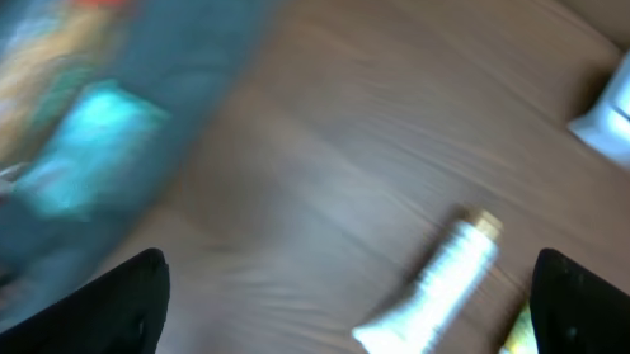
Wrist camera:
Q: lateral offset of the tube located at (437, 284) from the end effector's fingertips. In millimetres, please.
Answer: right 113
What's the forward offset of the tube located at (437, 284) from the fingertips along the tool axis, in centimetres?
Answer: 29.0
